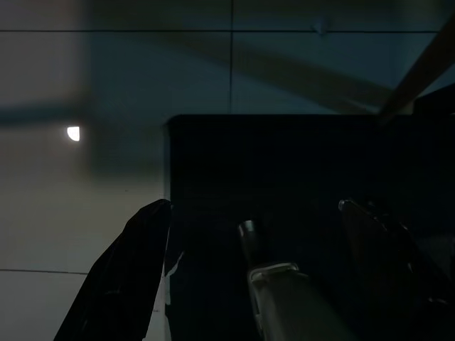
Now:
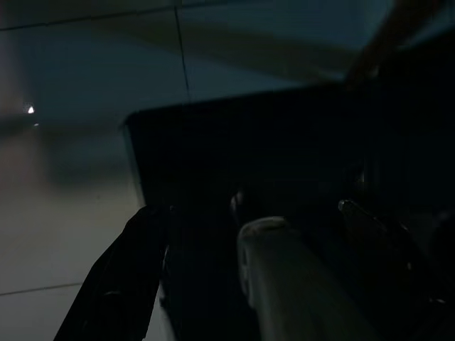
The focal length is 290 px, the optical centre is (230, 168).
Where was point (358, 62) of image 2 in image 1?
[396, 91]
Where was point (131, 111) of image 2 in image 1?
[175, 114]
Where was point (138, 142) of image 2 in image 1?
[176, 143]
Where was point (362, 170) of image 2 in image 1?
[388, 203]
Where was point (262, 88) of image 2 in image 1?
[299, 110]
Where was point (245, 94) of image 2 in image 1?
[283, 114]
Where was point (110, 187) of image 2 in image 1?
[141, 181]
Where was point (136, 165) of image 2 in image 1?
[170, 164]
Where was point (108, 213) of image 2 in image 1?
[134, 206]
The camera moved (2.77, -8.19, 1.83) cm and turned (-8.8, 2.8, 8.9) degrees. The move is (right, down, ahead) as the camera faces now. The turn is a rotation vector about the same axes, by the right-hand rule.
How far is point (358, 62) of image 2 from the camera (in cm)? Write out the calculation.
Same point in image 1: (396, 91)
Lens distortion: small
With the camera's turn undone = (396, 91) rotated by (8.8, -2.8, -8.9) degrees = (369, 19)
Parallax in y = 19 - 62 = -43 px
Pixels from centre = 19 - 168 = -149 px
Depth = (focal length * move down - pixels from centre * move ahead) / parallax = (290 * (-8.19) - (-149) * 1.83) / (-43) = (-2375.1 - (-272.67)) / (-43) = -2102.43 / (-43) = 48.9 cm
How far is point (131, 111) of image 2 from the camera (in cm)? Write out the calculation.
Same point in image 1: (175, 114)
Lens distortion: small
With the camera's turn undone = (175, 114) rotated by (8.8, -2.8, -8.9) degrees = (146, 76)
Parallax in y = 76 - 111 = -35 px
Pixels from centre = 76 - 168 = -92 px
Depth = (focal length * move down - pixels from centre * move ahead) / parallax = (290 * (-8.19) - (-92) * 1.83) / (-35) = (-2375.1 - (-168.36)) / (-35) = -2206.74 / (-35) = 63.0 cm
